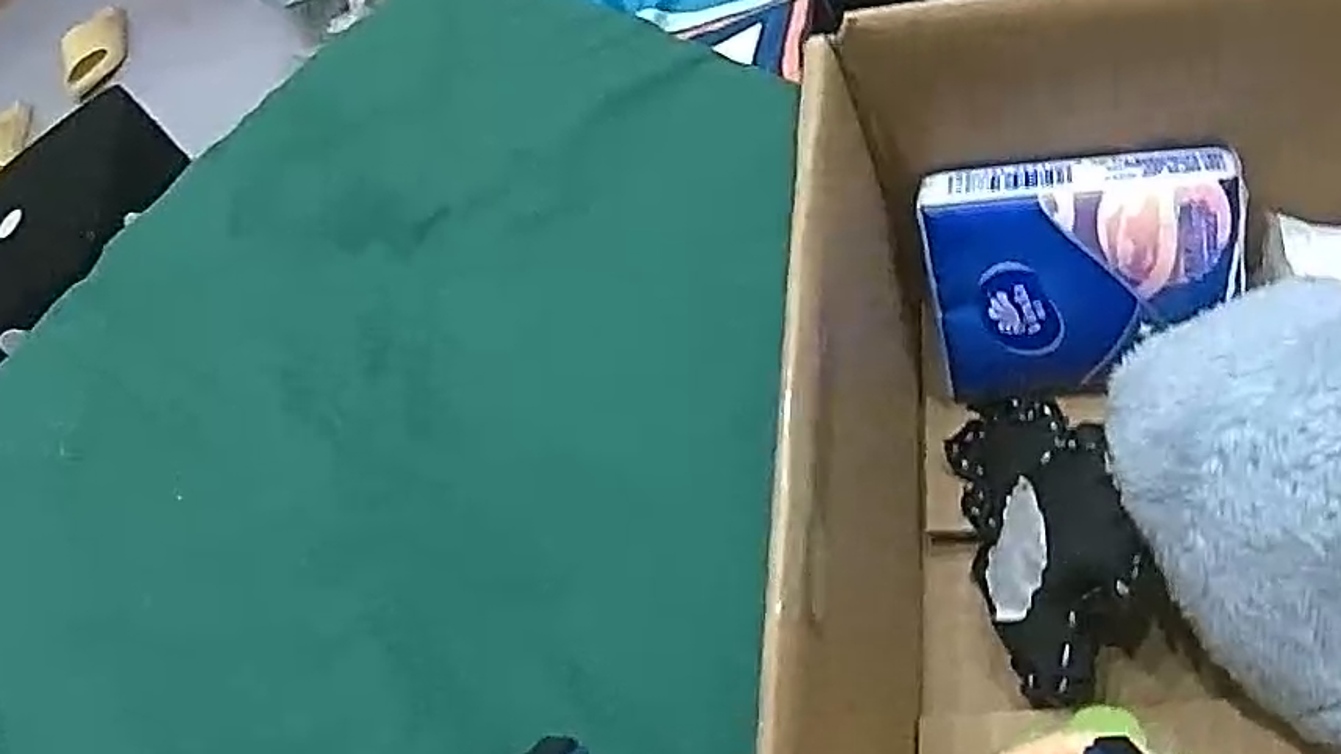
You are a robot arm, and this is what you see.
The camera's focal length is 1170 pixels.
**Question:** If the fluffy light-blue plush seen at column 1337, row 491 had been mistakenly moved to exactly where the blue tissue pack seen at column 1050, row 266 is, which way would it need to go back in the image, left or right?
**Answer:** right

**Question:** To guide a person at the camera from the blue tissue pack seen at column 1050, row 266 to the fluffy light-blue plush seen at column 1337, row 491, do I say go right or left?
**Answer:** right

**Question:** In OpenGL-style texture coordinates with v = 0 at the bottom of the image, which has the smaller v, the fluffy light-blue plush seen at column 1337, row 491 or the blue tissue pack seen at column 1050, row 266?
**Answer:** the fluffy light-blue plush

